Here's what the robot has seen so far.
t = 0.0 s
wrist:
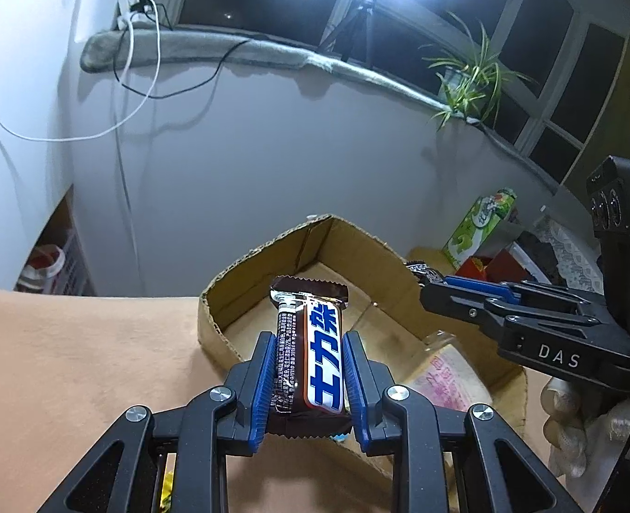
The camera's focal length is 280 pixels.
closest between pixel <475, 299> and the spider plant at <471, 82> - Pixel <475, 299>.
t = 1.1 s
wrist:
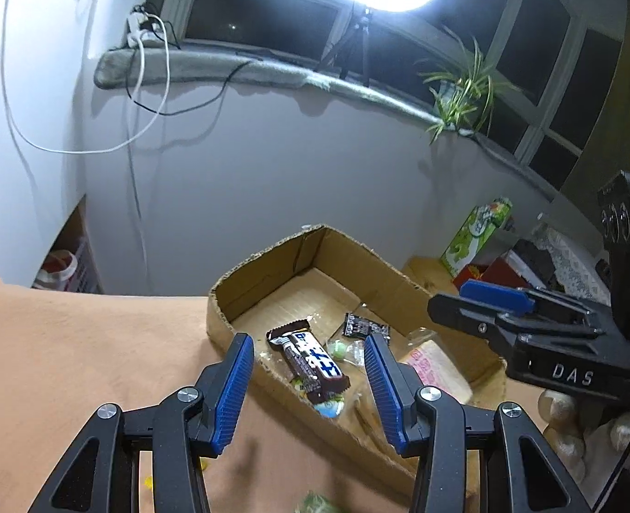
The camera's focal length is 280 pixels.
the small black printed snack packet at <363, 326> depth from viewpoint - 0.288 m.
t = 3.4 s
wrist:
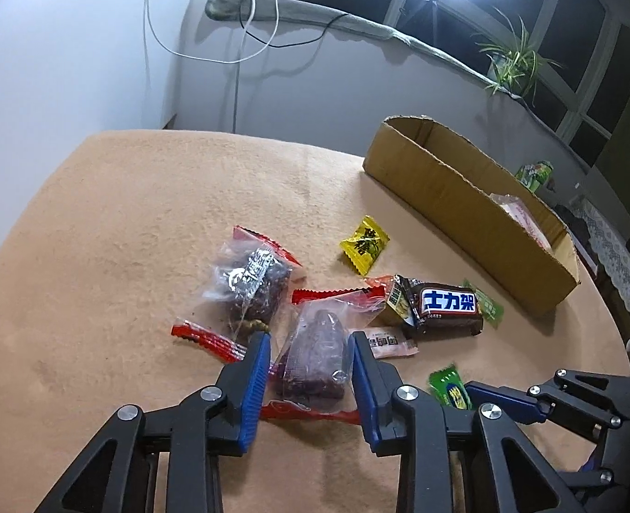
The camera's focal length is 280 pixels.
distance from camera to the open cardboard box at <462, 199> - 0.227 m.
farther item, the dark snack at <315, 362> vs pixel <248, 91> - Pixel <248, 91>.
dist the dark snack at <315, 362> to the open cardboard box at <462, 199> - 0.202 m.
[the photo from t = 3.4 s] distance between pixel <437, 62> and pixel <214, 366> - 0.786 m.
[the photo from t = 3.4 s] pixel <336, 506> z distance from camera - 0.090 m.
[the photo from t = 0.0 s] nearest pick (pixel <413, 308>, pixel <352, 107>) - Pixel <413, 308>.
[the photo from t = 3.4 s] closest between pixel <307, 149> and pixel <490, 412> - Pixel <490, 412>.
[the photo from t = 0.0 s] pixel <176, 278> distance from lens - 0.724 m.
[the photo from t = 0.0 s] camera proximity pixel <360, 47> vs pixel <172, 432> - Pixel <172, 432>.
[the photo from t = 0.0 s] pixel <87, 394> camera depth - 0.134 m.
